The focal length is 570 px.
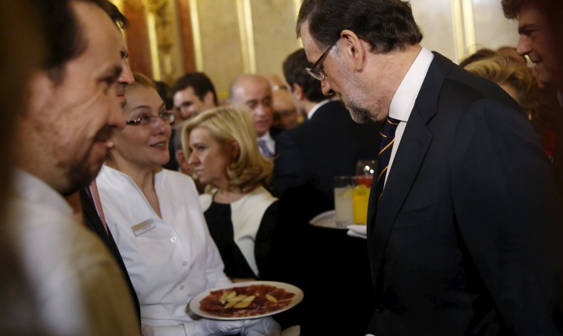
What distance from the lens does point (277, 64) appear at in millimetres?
8098

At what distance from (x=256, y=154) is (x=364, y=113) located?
4.70ft

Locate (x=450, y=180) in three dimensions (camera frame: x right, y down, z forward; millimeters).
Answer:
(431, 33, 1450)

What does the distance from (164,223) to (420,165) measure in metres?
1.12

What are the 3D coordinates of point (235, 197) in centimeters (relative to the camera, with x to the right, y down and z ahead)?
(-25, 16, 315)

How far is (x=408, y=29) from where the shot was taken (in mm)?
1704

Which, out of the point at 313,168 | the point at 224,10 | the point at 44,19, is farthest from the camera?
the point at 224,10

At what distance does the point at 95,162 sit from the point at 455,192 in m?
0.91

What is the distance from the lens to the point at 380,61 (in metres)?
1.70

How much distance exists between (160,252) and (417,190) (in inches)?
42.3

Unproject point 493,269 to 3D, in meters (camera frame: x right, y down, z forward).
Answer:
(0.51, 0.25, 1.38)

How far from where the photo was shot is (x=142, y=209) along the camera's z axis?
219 cm

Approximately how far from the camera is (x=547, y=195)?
1.34m

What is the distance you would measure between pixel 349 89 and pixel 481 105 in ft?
1.54

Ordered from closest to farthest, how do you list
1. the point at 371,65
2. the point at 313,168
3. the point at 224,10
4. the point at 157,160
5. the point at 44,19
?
1. the point at 44,19
2. the point at 371,65
3. the point at 157,160
4. the point at 313,168
5. the point at 224,10

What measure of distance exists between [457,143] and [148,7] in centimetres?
761

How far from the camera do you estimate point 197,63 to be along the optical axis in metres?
8.45

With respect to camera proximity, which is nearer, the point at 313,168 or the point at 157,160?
the point at 157,160

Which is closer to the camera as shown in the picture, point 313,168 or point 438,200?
point 438,200

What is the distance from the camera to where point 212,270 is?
244cm

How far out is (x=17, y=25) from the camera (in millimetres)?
621

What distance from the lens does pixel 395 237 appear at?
152 centimetres

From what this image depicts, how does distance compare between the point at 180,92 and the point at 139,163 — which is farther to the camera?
the point at 180,92
